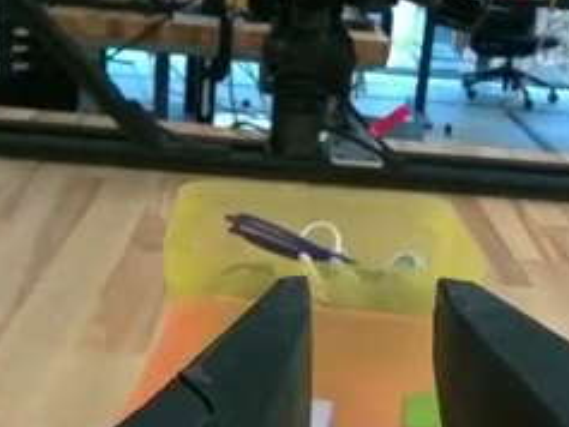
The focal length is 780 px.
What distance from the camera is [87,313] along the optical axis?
49.9 centimetres

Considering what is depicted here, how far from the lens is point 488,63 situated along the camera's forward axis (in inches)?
182.76

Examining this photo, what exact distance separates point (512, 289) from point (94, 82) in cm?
43.2

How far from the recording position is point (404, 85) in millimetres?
4624

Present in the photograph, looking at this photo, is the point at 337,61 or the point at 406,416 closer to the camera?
the point at 406,416

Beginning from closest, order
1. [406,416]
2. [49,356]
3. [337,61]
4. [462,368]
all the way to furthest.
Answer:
[462,368] → [406,416] → [49,356] → [337,61]

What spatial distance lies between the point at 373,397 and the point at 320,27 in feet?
1.224

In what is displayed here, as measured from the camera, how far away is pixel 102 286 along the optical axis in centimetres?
53.6

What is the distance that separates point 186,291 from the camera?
17.32 inches

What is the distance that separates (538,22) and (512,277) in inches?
169.34

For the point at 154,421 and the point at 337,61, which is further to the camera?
the point at 337,61

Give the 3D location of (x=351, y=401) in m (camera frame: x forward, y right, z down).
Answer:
(0.427, 0.037, 0.102)

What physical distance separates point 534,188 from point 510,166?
0.052 meters

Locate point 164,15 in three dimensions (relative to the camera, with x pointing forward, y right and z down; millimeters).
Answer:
(1825, -279, -464)

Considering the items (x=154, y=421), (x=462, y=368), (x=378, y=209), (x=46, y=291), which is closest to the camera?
(x=154, y=421)

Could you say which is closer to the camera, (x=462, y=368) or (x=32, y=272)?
(x=462, y=368)

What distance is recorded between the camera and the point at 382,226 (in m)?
0.577

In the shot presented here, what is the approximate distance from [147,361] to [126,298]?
91mm

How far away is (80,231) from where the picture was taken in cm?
62.3

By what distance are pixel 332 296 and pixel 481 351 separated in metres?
0.363

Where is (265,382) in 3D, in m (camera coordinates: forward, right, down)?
(0.073, -0.002, 0.016)

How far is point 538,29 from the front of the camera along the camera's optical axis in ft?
14.868

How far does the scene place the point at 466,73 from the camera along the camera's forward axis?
15.326ft
